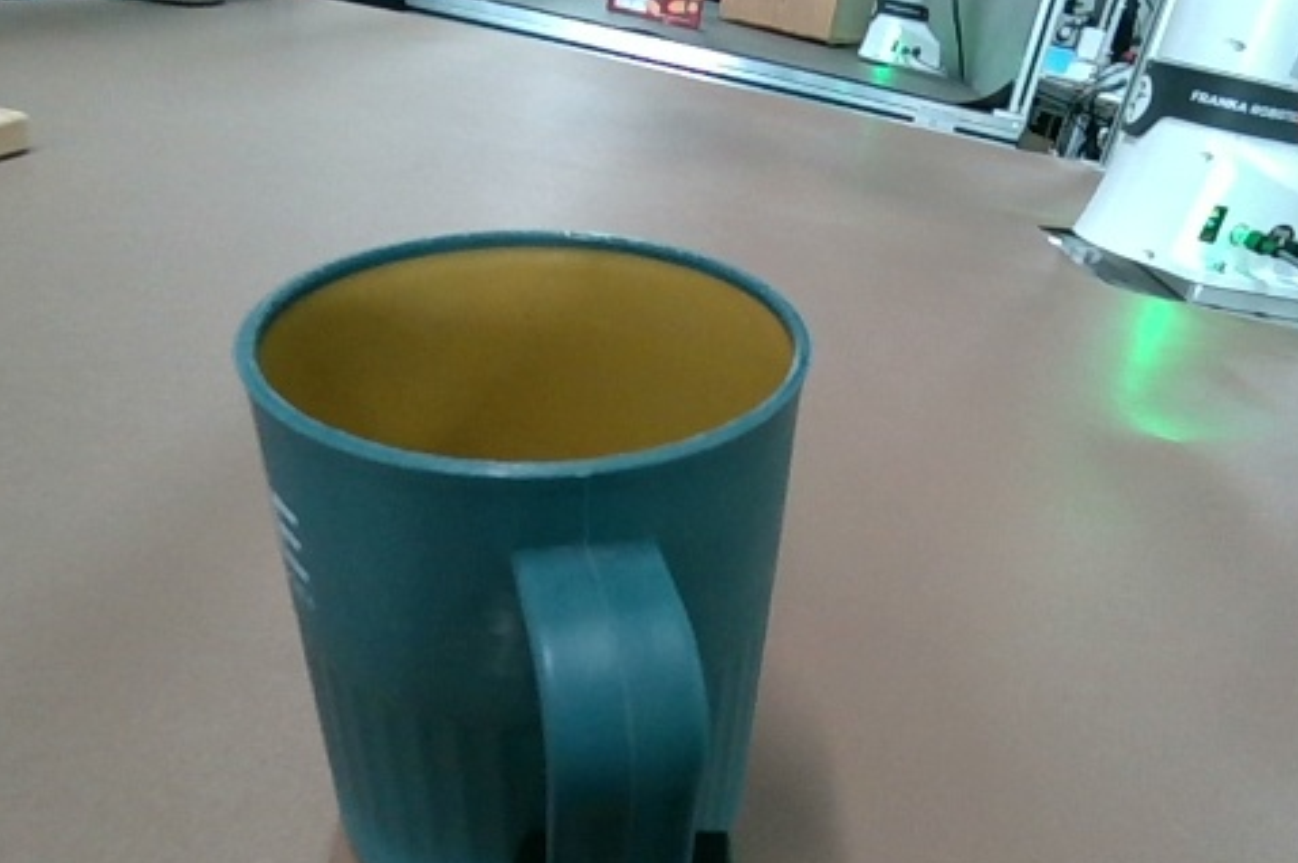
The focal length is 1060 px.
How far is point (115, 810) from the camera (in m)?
0.183
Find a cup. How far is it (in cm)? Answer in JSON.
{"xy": [525, 432], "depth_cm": 18.5}
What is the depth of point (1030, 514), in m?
0.374
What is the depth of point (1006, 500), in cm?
37.9
